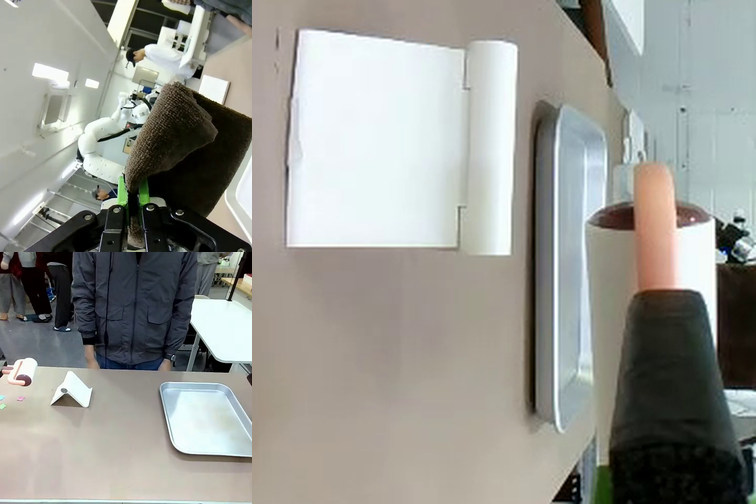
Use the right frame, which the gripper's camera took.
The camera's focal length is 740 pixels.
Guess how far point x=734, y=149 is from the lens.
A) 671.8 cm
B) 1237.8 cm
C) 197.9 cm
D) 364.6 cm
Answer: D
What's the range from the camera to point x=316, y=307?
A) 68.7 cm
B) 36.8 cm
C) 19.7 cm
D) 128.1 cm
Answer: B
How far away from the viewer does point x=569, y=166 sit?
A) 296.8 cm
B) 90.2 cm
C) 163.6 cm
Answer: B
